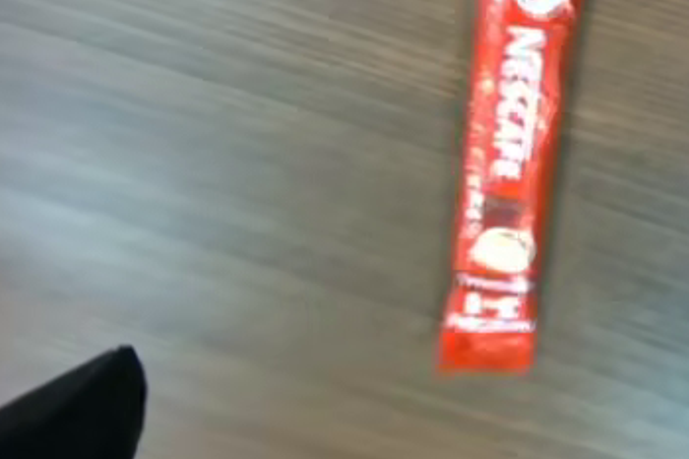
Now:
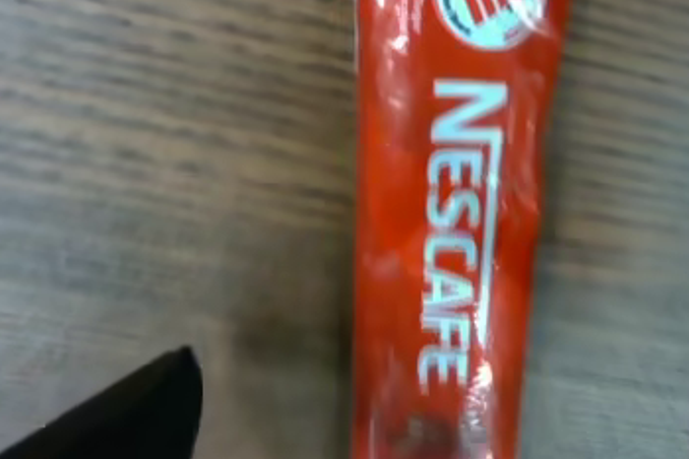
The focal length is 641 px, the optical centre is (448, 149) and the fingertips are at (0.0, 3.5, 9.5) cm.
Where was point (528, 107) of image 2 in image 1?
[556, 43]
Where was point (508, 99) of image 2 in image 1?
[545, 38]
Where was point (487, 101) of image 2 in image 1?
[534, 38]
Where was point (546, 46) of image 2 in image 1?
[566, 13]
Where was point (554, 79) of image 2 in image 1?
[572, 30]
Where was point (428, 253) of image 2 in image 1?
[500, 109]
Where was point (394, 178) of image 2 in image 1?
[486, 70]
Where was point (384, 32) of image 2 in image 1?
[488, 3]
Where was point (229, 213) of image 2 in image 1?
[383, 78]
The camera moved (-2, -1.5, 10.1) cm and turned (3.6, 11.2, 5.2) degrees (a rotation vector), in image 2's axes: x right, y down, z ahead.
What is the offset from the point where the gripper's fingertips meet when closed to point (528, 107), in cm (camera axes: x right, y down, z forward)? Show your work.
Match in image 1: (556, 43)
Lens distortion: small
Corrected for the turn = (556, 43) rotated by (-3.6, -11.2, -5.2) degrees = (421, 82)
Disparity in x = 421 - 528 = -107 px
Pixels from centre = 421 - 448 = -27 px
Depth = (focal length * move right - pixels from centre * move ahead) / disparity = (641 * (-2) - (-27) * 10.1) / (-107) = (-1282 - (-272.7)) / (-107) = -1009.3 / (-107) = 9.4 cm
Right of the camera = (x - centre x) * depth / focal length = (528 - 448) * 9.4 / 641 = 1.2 cm
Down from the camera = (y - centre y) * depth / focal length = (107 - 149) * 9.4 / 641 = -0.6 cm
From the fingertips = (right, down, depth) - fingertips = (1.2, -0.6, 9.4) - (0.0, 3.5, 9.5) = (1.2, -4.1, -0.1) cm
If I closed now, would that point be between the fingertips? no
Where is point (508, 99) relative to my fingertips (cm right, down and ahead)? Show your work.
Match in image 1: (545, 38)
Lens distortion: small
Corrected for the turn = (545, 38) rotated by (-3.6, -11.2, -5.2) degrees = (410, 77)
Disparity in x = 410 - 508 = -98 px
Pixels from centre = 410 - 448 = -38 px
Depth = (focal length * move right - pixels from centre * move ahead) / disparity = (641 * (-2) - (-38) * 10.1) / (-98) = (-1282 - (-383.8)) / (-98) = -898.2 / (-98) = 9.2 cm
Right of the camera = (x - centre x) * depth / focal length = (508 - 448) * 9.2 / 641 = 0.9 cm
Down from the camera = (y - centre y) * depth / focal length = (99 - 149) * 9.2 / 641 = -0.7 cm
From the fingertips = (right, down, depth) - fingertips = (0.9, -0.7, 9.2) - (0.0, 3.5, 9.5) = (0.9, -4.2, -0.3) cm
If I closed now, would that point be between the fingertips? no
